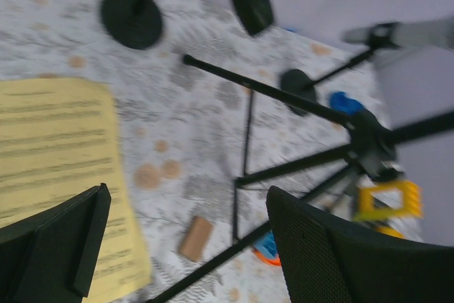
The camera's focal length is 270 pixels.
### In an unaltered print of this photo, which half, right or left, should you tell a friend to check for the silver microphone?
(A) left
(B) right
(B) right

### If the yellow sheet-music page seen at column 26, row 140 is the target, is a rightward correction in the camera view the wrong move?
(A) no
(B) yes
(B) yes

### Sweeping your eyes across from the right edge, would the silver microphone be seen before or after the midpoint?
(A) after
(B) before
(B) before

